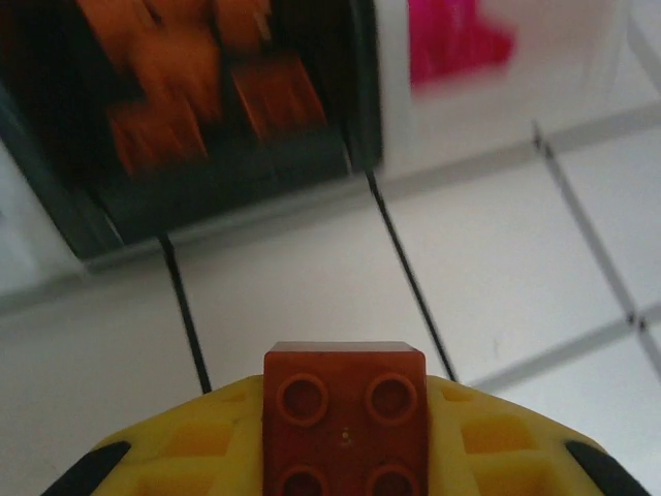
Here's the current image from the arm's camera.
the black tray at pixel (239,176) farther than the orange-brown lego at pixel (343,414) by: 7.9 centimetres.
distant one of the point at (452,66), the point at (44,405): The point at (452,66).
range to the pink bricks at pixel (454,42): 20.2 centimetres.
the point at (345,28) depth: 13.9 centimetres.
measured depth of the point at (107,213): 13.8 centimetres.
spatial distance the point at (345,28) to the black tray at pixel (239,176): 6.3 centimetres.
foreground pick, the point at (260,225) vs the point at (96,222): The point at (96,222).
